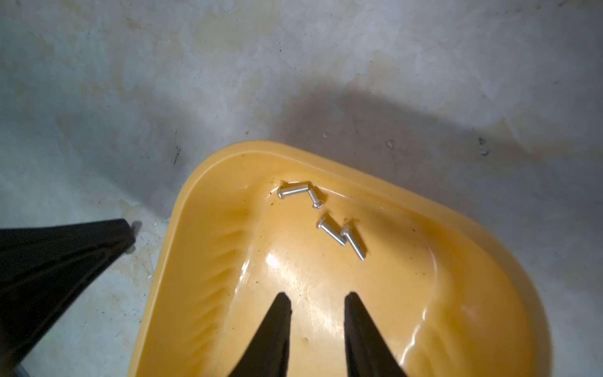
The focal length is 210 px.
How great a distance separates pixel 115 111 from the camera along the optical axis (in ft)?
0.671

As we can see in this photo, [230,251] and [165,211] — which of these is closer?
[230,251]

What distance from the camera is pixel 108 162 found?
20.8cm

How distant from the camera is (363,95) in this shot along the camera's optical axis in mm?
146

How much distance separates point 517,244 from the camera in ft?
0.412

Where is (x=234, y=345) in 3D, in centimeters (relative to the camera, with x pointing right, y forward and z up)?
(-5.7, 17.3, -12.2)

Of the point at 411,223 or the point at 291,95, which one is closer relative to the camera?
the point at 411,223

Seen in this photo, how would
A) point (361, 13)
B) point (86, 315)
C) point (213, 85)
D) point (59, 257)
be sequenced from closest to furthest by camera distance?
1. point (59, 257)
2. point (361, 13)
3. point (213, 85)
4. point (86, 315)

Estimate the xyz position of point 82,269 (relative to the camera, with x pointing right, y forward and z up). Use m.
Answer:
(-0.129, 0.123, -0.045)

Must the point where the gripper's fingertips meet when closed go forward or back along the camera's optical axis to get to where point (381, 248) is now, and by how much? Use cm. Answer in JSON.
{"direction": "forward", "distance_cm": 4.8}

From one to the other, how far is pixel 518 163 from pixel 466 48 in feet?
0.237

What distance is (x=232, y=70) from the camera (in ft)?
0.562

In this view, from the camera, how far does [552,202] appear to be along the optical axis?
0.398 feet

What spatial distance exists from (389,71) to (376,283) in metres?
0.134

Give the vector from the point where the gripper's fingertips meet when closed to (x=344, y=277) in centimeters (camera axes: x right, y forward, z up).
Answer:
(2.4, 5.5, -0.9)

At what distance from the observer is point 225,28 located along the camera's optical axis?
0.565 ft

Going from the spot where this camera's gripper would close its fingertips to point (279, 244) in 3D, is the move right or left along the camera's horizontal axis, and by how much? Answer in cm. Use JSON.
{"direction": "left", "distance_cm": 2.4}

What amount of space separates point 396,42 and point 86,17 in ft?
0.983

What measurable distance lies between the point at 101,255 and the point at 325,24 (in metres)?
0.205

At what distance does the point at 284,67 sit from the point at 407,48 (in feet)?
0.279

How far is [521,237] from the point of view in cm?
12.5

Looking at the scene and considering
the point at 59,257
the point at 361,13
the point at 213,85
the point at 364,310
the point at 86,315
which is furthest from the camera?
the point at 86,315

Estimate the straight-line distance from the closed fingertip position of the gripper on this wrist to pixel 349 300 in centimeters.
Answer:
1.7

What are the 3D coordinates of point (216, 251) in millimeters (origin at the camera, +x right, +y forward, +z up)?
(-59, 144, -41)

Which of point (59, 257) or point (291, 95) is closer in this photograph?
point (59, 257)

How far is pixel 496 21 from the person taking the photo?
12.6 centimetres

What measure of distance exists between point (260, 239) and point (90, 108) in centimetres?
21.9
